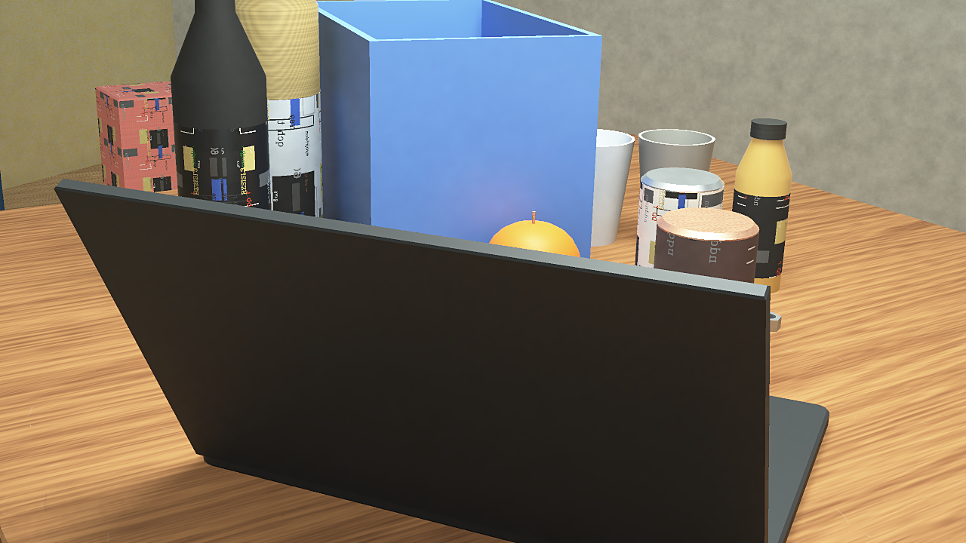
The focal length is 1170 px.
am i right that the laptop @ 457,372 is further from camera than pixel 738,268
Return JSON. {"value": false}
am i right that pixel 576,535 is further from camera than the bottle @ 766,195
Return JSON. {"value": false}
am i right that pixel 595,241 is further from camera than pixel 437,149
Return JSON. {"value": true}
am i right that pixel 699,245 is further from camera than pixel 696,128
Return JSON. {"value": false}
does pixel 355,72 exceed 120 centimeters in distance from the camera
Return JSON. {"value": false}
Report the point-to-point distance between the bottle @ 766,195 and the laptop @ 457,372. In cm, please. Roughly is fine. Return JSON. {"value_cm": 53}
